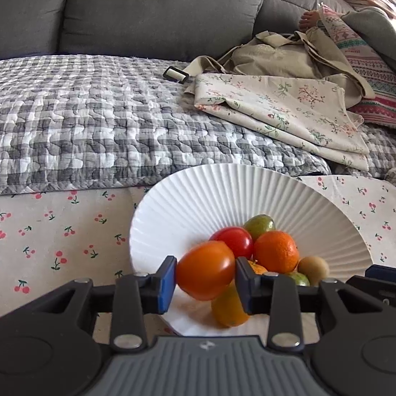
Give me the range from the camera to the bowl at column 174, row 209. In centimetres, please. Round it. 24 cm
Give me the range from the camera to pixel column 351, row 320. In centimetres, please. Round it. 6 cm
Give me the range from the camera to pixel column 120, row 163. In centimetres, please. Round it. 29 cm
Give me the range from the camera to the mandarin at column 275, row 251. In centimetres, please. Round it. 21 cm
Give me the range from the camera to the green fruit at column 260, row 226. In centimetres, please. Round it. 24 cm
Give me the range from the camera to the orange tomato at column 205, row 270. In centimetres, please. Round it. 14 cm
